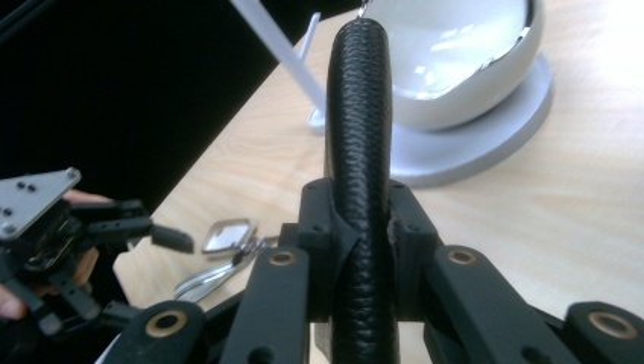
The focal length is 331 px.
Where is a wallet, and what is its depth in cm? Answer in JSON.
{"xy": [358, 152], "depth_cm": 9.3}
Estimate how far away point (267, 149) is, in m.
0.46
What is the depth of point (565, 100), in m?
0.24
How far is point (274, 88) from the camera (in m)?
0.59
